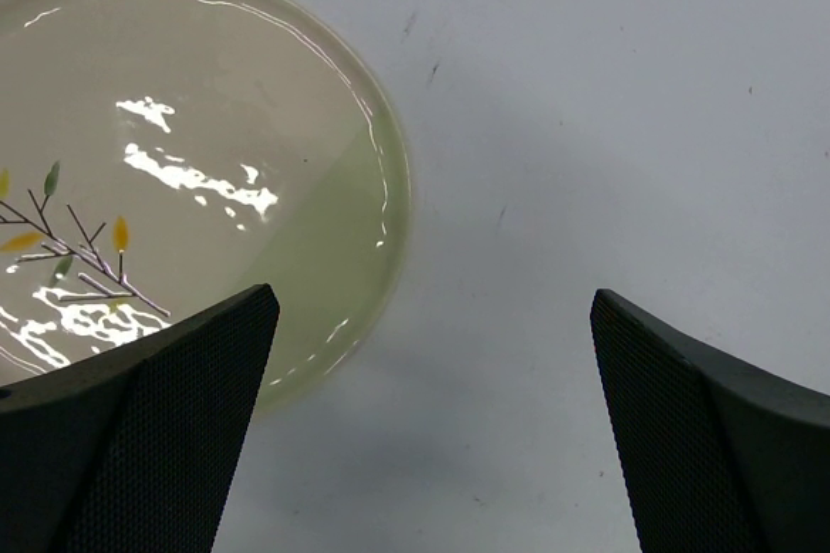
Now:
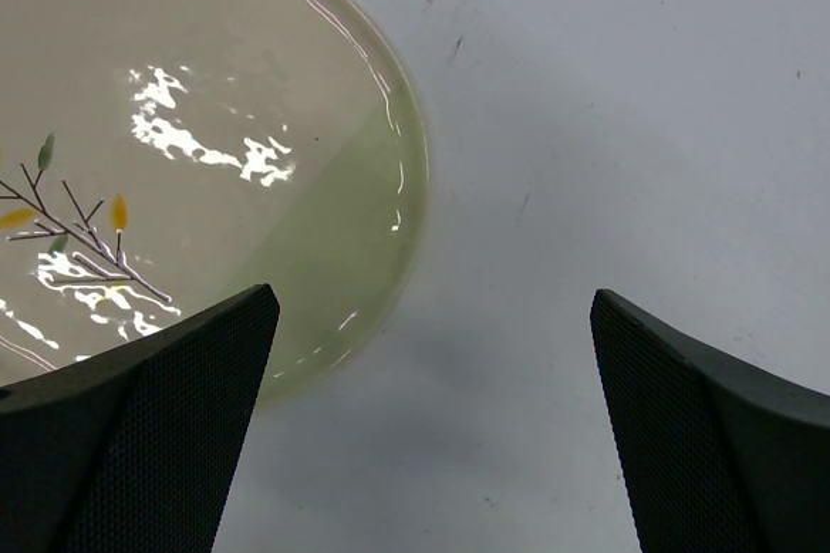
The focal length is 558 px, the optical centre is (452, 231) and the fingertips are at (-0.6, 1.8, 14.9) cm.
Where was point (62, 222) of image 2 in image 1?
[67, 243]
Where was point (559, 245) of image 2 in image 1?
[536, 256]
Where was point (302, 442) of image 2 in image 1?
[295, 448]
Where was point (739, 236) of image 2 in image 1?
[704, 244]
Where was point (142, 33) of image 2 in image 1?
[139, 67]
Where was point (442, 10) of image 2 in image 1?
[418, 40]
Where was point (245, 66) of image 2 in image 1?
[236, 95]
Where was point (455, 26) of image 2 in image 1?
[431, 54]
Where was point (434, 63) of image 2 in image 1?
[412, 88]
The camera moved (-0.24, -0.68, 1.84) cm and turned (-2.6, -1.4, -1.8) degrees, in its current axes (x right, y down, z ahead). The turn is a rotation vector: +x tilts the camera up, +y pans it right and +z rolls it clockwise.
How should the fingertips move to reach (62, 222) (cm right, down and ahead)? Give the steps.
Same point in image 1: (67, 243)
Lens distortion: small
Corrected for the turn = (67, 243) rotated by (2.6, 1.4, 1.8) degrees = (87, 206)
Parallax in x = 87 - 62 = 25 px
Pixels from centre = 87 - 452 = -365 px
Depth = (focal length × move right - pixels from centre × move ahead) / parallax = (558 × (-0.24) - (-365) × 1.84) / 25 = (-133.92 - (-671.6)) / 25 = 537.68 / 25 = 21.5 cm
Right of the camera ≈ -15.2 cm
Down from the camera ≈ -0.3 cm
Offset = (right, down, depth) - fingertips = (-15.2, -0.3, 21.5) - (-0.6, 1.8, 14.9) = (-14.6, -2.1, 6.6) cm
Would the fingertips close on that exact spot? no
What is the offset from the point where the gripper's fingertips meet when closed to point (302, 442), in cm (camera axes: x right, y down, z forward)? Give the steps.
Same point in image 1: (295, 448)
Lens distortion: small
Corrected for the turn = (295, 448) rotated by (2.6, 1.4, 1.8) degrees = (306, 413)
Parallax in y = 413 - 442 = -29 px
Pixels from centre = 413 - 231 = 182 px
Depth = (focal length × move down - pixels from centre × move ahead) / parallax = (558 × (-0.68) - 182 × 1.84) / (-29) = (-379.44 - 334.88) / (-29) = -714.32 / (-29) = 24.6 cm
Right of the camera = (x - centre x) × depth / focal length = (302 - 452) × 24.6 / 558 = -6.6 cm
Down from the camera = (y - centre y) × depth / focal length = (442 - 231) × 24.6 / 558 = 9.3 cm
Offset = (right, down, depth) - fingertips = (-6.6, 9.3, 24.6) - (-0.6, 1.8, 14.9) = (-6.0, 7.5, 9.7) cm
Would the fingertips close on that exact spot? no
